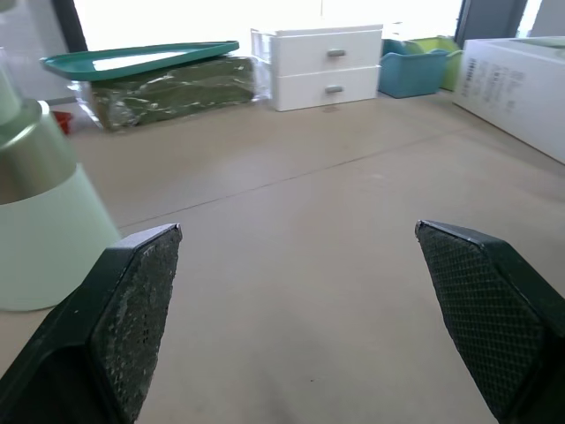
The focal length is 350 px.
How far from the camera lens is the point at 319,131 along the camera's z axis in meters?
0.433

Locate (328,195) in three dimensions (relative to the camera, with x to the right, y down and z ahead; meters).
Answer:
(0.042, -0.014, 0.304)

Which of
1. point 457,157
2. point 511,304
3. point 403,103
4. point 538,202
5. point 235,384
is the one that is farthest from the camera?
point 403,103

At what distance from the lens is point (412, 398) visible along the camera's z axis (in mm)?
146

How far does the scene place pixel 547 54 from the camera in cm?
38.3

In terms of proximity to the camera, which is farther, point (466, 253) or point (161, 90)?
point (161, 90)

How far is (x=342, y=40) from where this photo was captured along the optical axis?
1.517ft

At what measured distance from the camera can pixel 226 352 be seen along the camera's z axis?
17.6 cm

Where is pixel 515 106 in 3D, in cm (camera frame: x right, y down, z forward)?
(28.6, -12.9, 41.6)

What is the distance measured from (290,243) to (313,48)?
31.5 cm

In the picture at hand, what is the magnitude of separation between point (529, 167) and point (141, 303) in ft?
1.330

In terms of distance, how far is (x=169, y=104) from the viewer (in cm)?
44.0

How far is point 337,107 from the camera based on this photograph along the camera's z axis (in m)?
0.510

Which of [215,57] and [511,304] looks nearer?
[511,304]

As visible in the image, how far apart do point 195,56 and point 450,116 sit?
0.356m

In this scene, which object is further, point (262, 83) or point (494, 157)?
point (262, 83)

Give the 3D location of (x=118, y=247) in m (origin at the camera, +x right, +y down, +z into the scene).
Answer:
(-0.035, 0.008, 0.075)

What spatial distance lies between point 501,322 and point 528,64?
451 mm

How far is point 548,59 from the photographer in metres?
0.370

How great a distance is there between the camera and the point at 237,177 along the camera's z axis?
1.092 feet

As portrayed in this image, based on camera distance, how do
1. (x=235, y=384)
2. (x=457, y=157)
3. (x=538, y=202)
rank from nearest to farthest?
(x=235, y=384), (x=538, y=202), (x=457, y=157)

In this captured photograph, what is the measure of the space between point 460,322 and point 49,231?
0.201 meters
